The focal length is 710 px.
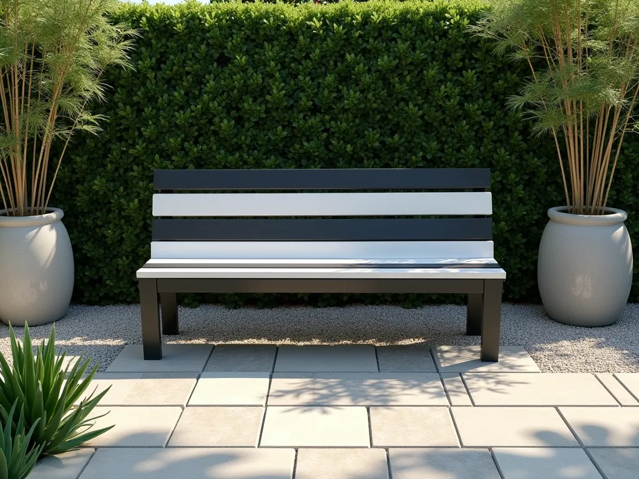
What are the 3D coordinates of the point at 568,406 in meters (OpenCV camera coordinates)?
(1.19, 0.80, 3.39)

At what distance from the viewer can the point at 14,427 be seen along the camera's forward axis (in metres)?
2.88

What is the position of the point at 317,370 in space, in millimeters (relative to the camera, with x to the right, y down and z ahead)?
(-8, 711, 3828)

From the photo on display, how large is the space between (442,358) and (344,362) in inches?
22.0

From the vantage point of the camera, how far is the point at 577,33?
4.54 m

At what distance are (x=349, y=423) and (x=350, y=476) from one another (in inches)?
18.0

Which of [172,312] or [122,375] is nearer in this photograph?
[122,375]

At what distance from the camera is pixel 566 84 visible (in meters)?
4.42

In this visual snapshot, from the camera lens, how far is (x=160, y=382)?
3.69 m

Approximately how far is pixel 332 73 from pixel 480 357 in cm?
217

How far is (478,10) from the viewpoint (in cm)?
482

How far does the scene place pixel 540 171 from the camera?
4953 mm

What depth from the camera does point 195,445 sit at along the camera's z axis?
301cm

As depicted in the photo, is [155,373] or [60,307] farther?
[60,307]

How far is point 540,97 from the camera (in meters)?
4.68

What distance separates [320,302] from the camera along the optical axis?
5113 millimetres

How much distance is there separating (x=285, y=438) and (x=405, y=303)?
2.18 meters

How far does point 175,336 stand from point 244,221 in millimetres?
862

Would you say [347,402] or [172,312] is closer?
[347,402]

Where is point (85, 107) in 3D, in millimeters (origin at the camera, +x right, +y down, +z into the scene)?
(-1641, -924, 4953)

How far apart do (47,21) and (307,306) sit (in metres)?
2.55
